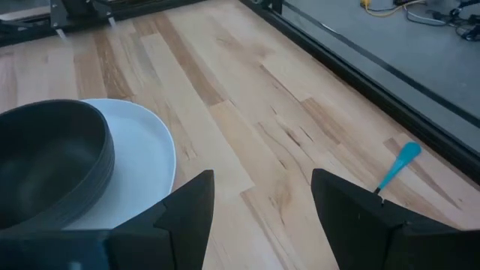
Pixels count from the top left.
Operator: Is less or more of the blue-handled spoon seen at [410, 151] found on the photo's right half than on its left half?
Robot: more
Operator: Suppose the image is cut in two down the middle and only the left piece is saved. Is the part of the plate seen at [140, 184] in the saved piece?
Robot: yes
